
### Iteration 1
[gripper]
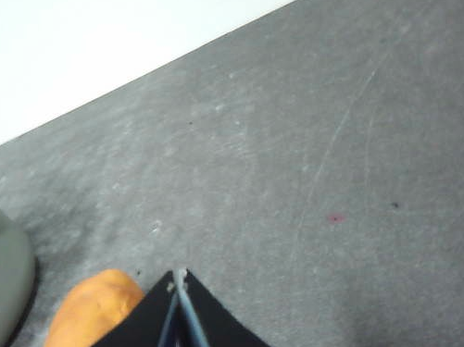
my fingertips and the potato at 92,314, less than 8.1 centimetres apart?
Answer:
No

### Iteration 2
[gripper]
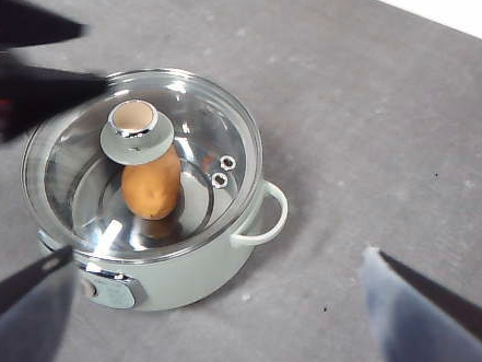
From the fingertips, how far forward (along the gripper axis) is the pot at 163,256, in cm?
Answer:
Around 25.9 centimetres
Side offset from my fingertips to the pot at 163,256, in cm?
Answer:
Left: 5.0 centimetres
